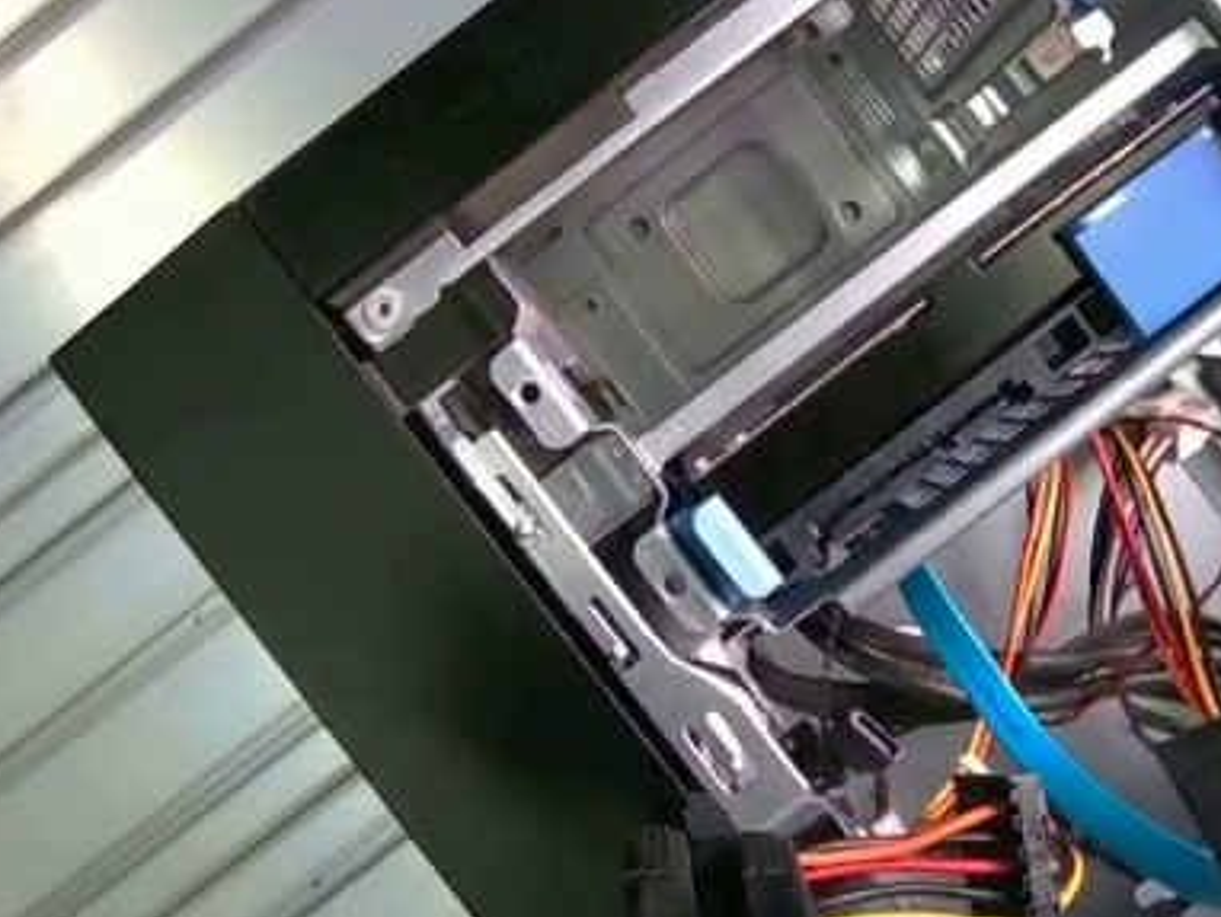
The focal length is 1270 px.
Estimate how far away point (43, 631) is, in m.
0.36
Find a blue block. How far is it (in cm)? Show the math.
Position in the image: (1184, 228)
Endpoints: (1132, 178), (1213, 290)
Size in pixels = sqrt((1213 - 1132)^2 + (290 - 178)^2) = 138 px
Physical size: about 2.1 cm
Distance from the camera = focal length * physical size / size in pixels = 1270 * 2.1 / 138 = 19.3 cm
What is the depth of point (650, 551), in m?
0.19
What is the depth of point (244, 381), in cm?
17.9
